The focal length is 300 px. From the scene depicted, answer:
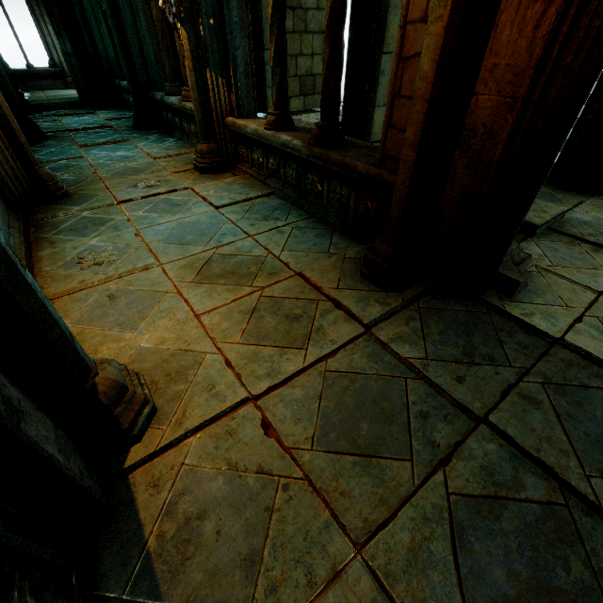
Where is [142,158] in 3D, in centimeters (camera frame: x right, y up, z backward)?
(-299, 269, -567)

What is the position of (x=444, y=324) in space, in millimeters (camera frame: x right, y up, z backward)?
(1117, -181, -2359)

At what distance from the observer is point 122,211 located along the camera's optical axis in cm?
390

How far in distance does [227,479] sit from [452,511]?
1089mm

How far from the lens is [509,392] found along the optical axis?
1.88 meters

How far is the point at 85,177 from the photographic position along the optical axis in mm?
4859

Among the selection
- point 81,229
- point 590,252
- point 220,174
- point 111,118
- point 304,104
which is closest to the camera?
point 590,252

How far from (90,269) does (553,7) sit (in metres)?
3.65

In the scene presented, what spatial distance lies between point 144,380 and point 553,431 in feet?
7.81

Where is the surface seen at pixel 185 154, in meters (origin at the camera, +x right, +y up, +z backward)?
(-2.27, 2.86, -5.88)

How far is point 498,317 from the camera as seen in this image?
95.6 inches

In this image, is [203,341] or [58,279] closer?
[203,341]

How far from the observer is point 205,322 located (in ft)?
7.73

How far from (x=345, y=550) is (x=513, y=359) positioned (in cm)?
166

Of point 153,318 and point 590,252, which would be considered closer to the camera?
point 153,318

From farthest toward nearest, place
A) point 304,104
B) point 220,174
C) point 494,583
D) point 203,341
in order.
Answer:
point 304,104
point 220,174
point 203,341
point 494,583

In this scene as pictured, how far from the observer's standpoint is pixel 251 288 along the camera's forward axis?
2.69 m

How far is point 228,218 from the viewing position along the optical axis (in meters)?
3.77

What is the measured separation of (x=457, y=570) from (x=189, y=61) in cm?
585

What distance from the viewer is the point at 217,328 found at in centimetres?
231

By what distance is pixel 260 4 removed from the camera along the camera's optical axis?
7.65 meters

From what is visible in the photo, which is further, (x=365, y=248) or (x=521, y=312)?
(x=365, y=248)

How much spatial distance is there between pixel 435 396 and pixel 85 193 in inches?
198
